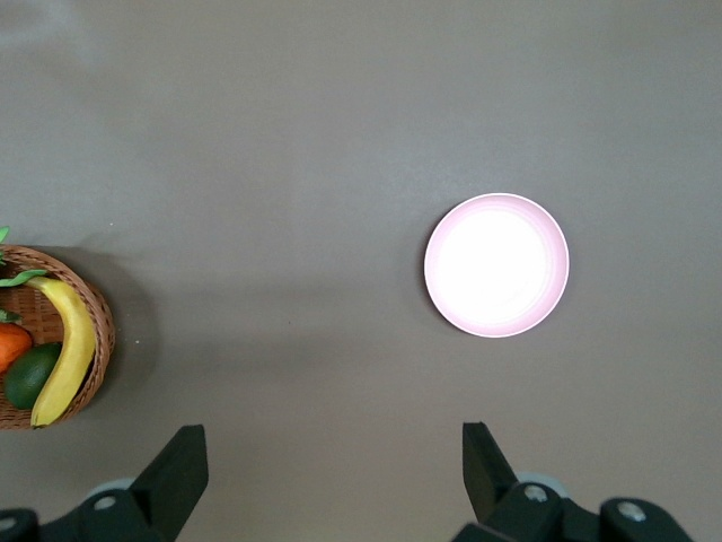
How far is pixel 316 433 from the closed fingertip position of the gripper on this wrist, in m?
0.509

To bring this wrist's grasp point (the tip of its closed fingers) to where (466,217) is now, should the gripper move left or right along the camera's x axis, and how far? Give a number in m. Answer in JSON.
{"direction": "right", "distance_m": 0.150}

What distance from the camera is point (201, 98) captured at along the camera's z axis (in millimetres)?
592

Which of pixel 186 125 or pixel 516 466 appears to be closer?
pixel 186 125

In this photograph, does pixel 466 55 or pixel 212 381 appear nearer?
pixel 466 55

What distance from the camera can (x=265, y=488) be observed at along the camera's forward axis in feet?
2.124

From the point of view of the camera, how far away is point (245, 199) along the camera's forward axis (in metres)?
0.605

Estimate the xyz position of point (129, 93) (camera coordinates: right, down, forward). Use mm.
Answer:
(-321, -246, 592)

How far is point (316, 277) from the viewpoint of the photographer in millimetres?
615

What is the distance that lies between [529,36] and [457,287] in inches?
13.75

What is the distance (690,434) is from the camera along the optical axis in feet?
2.074

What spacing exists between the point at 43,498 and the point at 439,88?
2.729 feet

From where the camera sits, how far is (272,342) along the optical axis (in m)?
0.625

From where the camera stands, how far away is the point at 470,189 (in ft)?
1.970

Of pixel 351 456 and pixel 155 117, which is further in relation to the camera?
pixel 351 456

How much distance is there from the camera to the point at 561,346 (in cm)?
62.1

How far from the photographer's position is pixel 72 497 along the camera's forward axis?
0.652 m

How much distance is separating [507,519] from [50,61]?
75.5cm

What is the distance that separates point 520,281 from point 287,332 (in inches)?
13.17

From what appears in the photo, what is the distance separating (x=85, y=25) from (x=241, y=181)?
0.963ft

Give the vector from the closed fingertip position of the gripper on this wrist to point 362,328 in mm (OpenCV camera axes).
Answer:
(9, 19, 458)

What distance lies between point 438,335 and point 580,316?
0.203 metres

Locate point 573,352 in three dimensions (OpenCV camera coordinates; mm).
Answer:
(301, 115, 622)

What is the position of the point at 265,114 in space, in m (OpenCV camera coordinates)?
(-0.133, -0.215, 0.593)

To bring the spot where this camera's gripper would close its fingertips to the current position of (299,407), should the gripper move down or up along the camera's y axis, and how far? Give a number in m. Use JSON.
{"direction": "down", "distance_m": 0.135}
